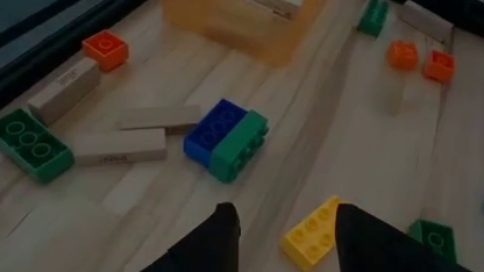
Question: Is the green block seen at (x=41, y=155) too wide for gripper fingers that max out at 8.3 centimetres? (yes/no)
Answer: No.

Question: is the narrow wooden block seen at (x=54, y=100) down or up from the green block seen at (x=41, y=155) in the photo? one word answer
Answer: up

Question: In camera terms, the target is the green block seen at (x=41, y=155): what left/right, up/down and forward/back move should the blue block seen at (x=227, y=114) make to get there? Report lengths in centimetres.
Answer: left by 14.1; down by 3.9; back by 6.0

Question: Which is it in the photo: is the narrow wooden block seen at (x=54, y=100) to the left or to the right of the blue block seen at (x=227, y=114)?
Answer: left

